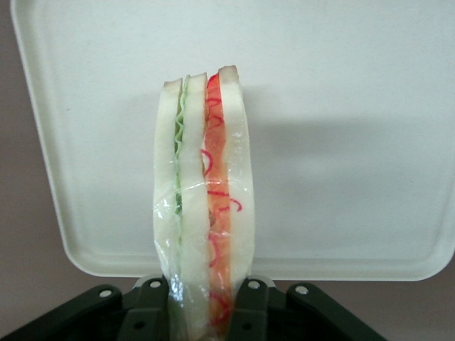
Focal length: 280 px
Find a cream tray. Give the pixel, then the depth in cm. [341, 106], 23.0 cm
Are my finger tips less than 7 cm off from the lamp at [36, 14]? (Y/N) The camera can't see the lamp from here.
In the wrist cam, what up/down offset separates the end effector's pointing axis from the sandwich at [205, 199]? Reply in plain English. I'd say 4.8 cm up.
